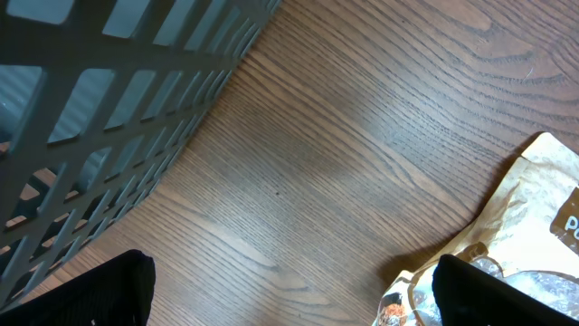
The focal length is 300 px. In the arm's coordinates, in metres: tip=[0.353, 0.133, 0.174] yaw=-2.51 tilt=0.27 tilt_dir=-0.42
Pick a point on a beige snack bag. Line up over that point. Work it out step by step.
Beige snack bag: at (517, 243)
Going straight down, the gripper lands at: (316, 157)
Offset right in the image ≈ 0.165 m
Offset up in the image ≈ -0.056 m
Image right, in the arm's axes = (cos(yaw), sin(yaw)) = (cos(-2.51), sin(-2.51)) = (-0.807, -0.590)
Image up, in the arm's axes = (-sin(yaw), cos(yaw)) = (0.590, -0.807)
Move = offset right × image right + offset up × image up = 0.165 × (-0.807, -0.590) + (-0.056) × (0.590, -0.807) = (-0.166, -0.052) m
Goal = tip + move = (0.353, 0.133) + (-0.166, -0.052) = (0.187, 0.081) m
Distance to move = √((-0.166)² + (-0.052)²) = 0.174 m
Lined up already (within 0.02 m)? 0.174 ≥ 0.02, so no
